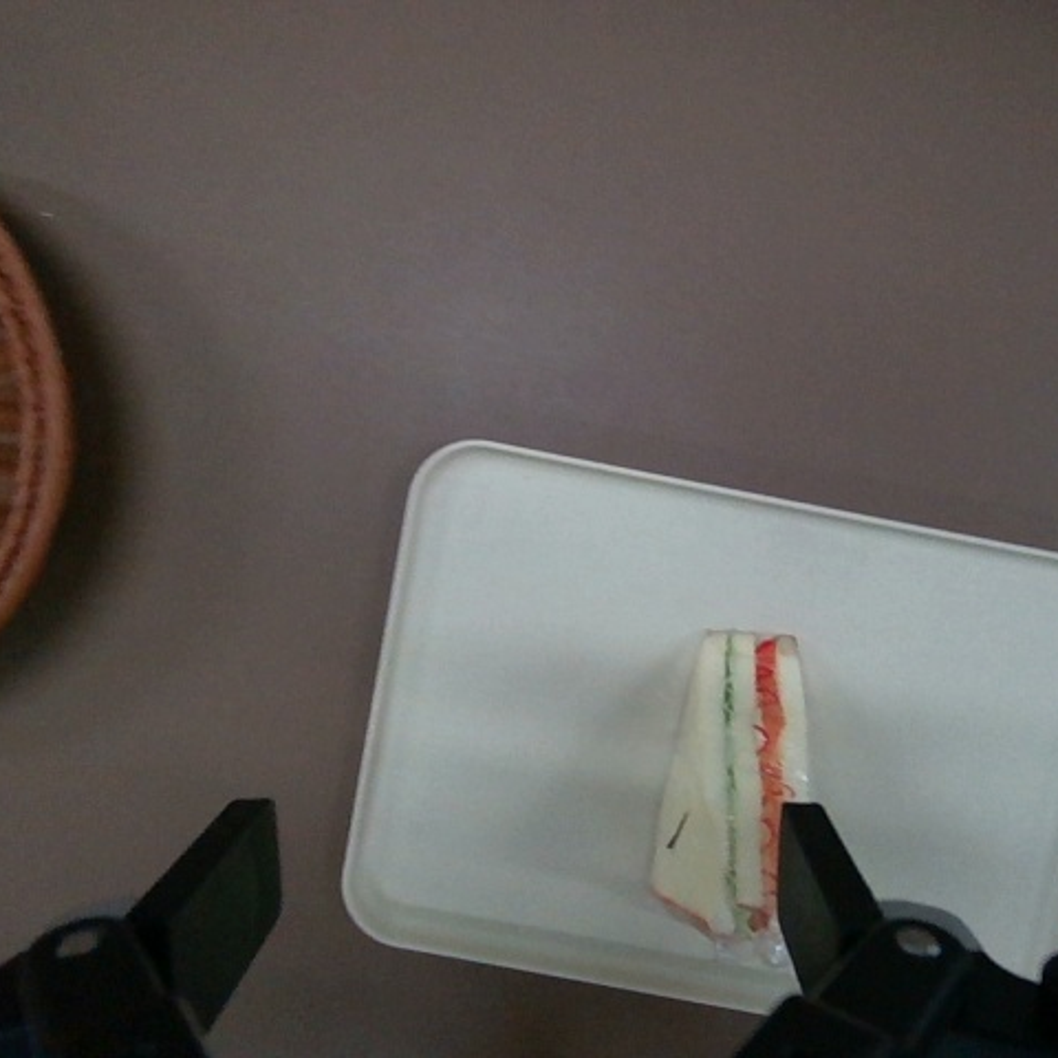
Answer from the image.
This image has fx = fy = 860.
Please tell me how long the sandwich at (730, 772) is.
About 145 millimetres, I think.
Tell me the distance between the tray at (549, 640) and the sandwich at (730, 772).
They're about 111 millimetres apart.
